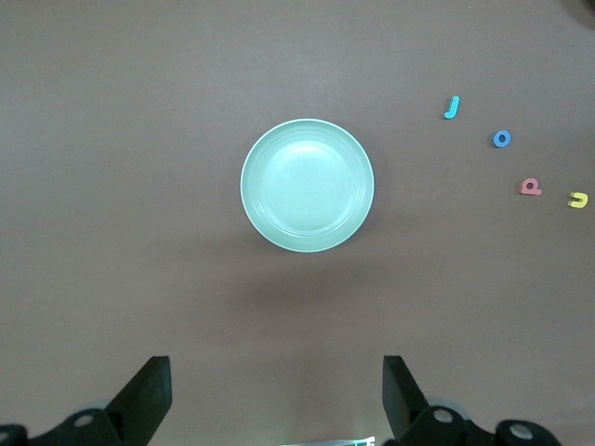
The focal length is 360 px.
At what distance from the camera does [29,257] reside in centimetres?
57.5

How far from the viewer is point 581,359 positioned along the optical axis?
0.623m

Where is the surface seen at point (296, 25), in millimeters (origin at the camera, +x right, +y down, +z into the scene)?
(-6, -286, 507)

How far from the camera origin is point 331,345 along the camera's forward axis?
61.2 cm

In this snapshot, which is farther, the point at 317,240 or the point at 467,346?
the point at 467,346

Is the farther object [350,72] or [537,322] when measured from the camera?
[537,322]

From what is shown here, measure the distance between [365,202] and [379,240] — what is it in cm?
7.3

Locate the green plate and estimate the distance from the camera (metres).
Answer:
[256, 214], 0.545 metres

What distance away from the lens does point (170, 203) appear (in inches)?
22.01

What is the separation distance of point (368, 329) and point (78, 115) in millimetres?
563

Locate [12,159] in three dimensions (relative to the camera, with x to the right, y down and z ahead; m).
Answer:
(-0.437, -0.103, 0.542)

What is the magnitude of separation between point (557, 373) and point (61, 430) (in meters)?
0.768

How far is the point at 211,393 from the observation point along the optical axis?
630mm

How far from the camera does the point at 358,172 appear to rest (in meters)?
0.541

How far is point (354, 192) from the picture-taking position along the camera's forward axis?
54.9 cm

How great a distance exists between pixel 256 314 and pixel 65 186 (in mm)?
359

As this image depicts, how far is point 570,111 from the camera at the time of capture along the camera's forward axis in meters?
0.535
